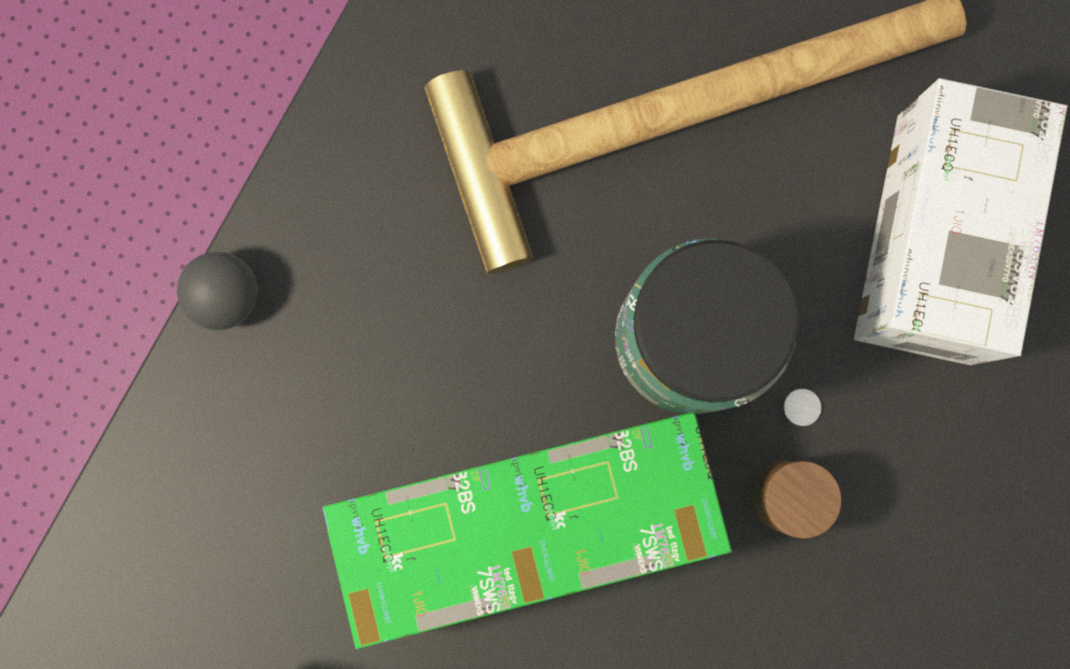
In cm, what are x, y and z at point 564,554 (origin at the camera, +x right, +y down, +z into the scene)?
(1.5, 11.0, 64.2)

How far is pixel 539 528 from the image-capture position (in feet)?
2.11

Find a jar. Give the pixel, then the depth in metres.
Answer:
[706,327], 0.615 metres

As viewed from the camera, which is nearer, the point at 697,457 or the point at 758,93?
the point at 697,457

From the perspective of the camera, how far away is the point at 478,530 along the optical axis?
642 mm

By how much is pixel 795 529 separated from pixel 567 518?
122 mm

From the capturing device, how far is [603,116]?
0.71m

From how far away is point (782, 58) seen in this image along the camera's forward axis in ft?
2.33

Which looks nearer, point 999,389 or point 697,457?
point 697,457

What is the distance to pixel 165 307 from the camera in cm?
164.1

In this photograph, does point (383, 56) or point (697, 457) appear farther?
point (383, 56)

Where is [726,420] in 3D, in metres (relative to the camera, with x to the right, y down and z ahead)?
(0.106, 0.048, 0.717)

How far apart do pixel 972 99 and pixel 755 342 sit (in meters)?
0.17

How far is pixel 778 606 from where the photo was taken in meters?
0.71

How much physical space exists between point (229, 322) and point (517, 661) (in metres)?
0.24

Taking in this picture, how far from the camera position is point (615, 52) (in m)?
0.73

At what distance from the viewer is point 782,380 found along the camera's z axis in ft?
2.36

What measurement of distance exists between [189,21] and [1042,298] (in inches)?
49.65

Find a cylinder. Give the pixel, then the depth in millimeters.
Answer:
(796, 498), 670 millimeters
